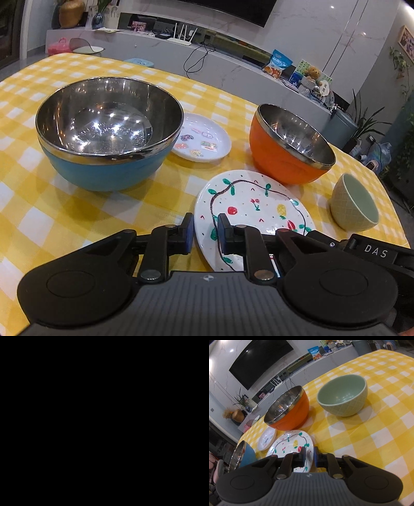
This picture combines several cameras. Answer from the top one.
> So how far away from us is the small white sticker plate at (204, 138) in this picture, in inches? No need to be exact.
approx. 10 inches
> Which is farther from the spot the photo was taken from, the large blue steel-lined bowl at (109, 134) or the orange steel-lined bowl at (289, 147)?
the orange steel-lined bowl
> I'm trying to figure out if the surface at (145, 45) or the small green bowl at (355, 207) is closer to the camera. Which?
the small green bowl at (355, 207)
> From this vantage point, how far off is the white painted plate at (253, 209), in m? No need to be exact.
approx. 0.18 metres
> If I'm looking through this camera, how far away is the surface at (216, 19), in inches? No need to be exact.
approx. 49 inches
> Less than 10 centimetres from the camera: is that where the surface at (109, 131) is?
no
